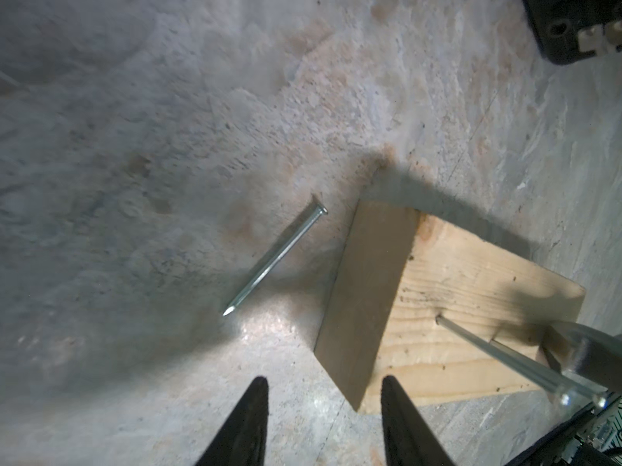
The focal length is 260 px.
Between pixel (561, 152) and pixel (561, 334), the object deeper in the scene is pixel (561, 152).
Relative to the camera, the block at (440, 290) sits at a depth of 11 centimeters.
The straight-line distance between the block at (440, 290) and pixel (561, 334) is 12 centimeters.
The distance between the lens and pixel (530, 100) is 17 centimeters.
